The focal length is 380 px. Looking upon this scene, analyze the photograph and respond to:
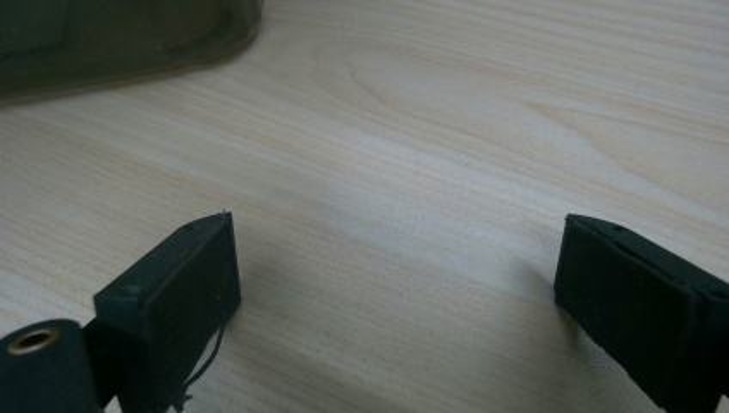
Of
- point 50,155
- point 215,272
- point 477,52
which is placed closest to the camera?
point 215,272

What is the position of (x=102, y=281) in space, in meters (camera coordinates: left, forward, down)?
(0.072, 0.103, 0.021)

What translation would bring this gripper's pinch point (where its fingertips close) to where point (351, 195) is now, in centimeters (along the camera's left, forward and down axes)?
(1.3, 0.3, -1.0)

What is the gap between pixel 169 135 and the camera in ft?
0.41

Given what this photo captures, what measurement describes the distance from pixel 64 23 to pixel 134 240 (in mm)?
108

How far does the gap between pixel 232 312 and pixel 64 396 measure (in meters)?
0.05

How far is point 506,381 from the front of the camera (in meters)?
0.09

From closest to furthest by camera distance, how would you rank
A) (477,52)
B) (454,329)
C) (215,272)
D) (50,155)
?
(215,272), (454,329), (50,155), (477,52)

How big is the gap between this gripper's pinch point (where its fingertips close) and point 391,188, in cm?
1.3

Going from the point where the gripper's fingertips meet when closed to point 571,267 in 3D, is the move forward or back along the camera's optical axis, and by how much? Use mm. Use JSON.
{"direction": "back", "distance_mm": 29}

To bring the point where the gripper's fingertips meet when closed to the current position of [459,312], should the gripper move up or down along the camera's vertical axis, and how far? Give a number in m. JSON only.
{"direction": "down", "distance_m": 0.022}

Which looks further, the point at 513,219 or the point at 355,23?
the point at 355,23

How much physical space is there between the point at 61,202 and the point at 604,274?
0.15m

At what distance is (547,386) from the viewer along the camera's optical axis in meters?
0.09

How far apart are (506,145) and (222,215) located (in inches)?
3.63

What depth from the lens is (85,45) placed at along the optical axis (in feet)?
0.47

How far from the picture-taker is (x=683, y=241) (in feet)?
0.36

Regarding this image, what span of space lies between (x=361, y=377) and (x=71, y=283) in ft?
0.27

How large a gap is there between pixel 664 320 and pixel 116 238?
132 mm

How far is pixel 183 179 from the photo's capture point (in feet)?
0.39

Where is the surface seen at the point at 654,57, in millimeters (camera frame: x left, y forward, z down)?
(-114, 145, -58)

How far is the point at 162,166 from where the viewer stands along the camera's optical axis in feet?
0.39

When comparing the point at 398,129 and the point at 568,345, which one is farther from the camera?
the point at 398,129

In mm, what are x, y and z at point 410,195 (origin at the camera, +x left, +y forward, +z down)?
(-14, 116, -3)

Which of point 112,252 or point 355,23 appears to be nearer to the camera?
point 112,252

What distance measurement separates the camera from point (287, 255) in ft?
0.35

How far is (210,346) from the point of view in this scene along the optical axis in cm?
9.4
